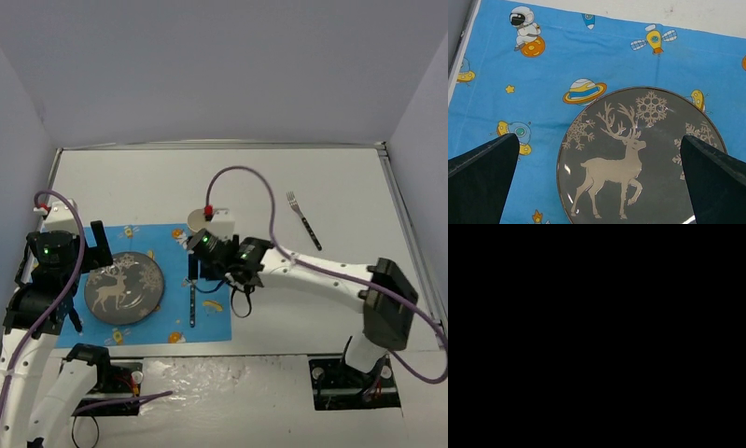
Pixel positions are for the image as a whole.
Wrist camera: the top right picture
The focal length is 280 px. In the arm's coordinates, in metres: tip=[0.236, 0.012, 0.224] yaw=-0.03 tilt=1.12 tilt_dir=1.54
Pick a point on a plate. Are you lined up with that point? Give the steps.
Plate: pixel (633, 175)
Where the gripper would land if it went straight down: (604, 160)
Gap right in the picture ≈ 0.038 m
Gap up in the picture ≈ -0.018 m
Picture right, in the arm's axes = (cos(yaw), sin(yaw)) = (cos(-0.03), sin(-0.03)) = (1.000, -0.030)
Picture up, in the arm's axes = (-sin(yaw), cos(yaw)) = (0.030, 1.000)
Move = gap right × picture right + gap up × picture up = 0.038 × (1.000, -0.030) + (-0.018) × (0.030, 1.000) = (0.037, -0.019) m
Goal = tip + move = (0.236, 0.012) + (0.037, -0.019) = (0.273, -0.007) m
Distance to move = √(0.037² + (-0.019)²) = 0.042 m
Lined up (within 0.02 m)? 0.042 ≥ 0.02, so no
